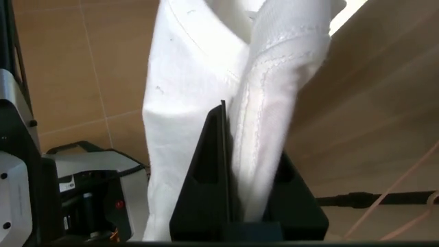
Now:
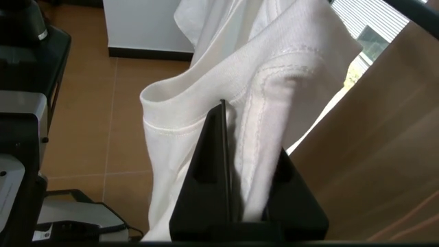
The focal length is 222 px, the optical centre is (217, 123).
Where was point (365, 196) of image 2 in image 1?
[373, 111]
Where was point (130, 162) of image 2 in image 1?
[127, 101]
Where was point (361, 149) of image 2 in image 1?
[375, 64]
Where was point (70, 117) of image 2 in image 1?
[46, 63]
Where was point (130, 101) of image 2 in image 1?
[107, 32]
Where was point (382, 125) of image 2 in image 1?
[404, 35]
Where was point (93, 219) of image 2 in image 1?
[109, 165]
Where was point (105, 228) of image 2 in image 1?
[123, 171]
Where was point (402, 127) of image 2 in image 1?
[431, 38]
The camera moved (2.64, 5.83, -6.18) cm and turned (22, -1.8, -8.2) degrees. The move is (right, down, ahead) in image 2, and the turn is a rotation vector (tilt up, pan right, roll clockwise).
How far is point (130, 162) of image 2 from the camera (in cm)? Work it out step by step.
Same point in image 1: (127, 101)
Lens distortion: small
Without the rotation = (127, 101) rotated by (-22, 1.8, 8.2) degrees = (131, 175)
Shift in y = 175 - 162 = 13 px
Pixels from centre = 175 - 123 = 52 px
Depth = (focal length × move down - pixels from centre × move ahead) / shift = (222 × 5.83 - 52 × (-6.18)) / 13 = (1294.26 - (-321.36)) / 13 = 1615.62 / 13 = 124.3 cm
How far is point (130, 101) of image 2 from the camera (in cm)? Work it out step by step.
Same point in image 1: (107, 32)
Lens distortion: small
Without the rotation = (107, 32) rotated by (-22, 1.8, 8.2) degrees = (131, 110)
Shift in y = 110 - 101 = 9 px, too small to triangulate
Depth ≈ 152.5 cm
